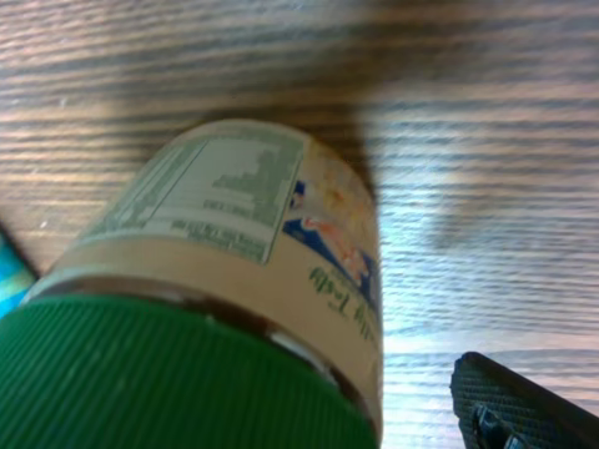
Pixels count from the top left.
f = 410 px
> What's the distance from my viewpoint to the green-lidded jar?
5.6 centimeters.
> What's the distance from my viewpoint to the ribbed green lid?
5.1 centimeters.
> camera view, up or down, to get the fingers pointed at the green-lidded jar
Up.
